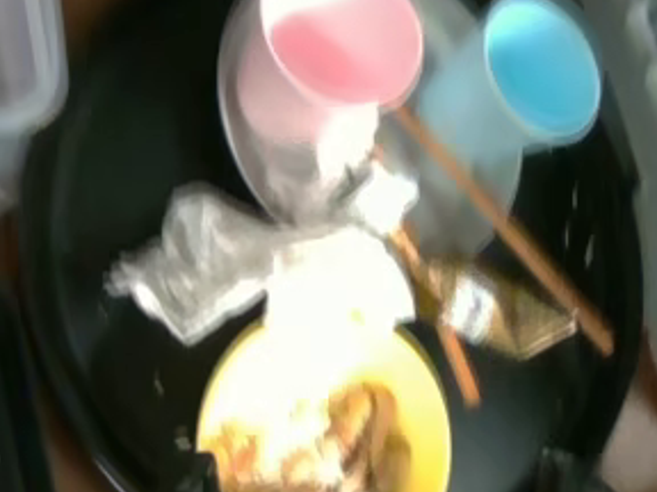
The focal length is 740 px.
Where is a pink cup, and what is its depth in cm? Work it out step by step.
Position in the image: (329, 64)
Opposite edges: (241, 47), (423, 42)
Size in pixels = sqrt((423 - 241)**2 + (47 - 42)**2) = 182 px
Real size ~ 8.3 cm
Distance from the camera = focal length * real size / size in pixels = 740 * 8.3 / 182 = 33.7 cm
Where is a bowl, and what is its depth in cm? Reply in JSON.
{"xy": [279, 370], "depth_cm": 35.7}
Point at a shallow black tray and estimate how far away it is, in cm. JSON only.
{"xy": [133, 144], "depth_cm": 36.1}
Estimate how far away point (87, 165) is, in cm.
34.8
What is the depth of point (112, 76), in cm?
36.3
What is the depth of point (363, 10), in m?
0.351
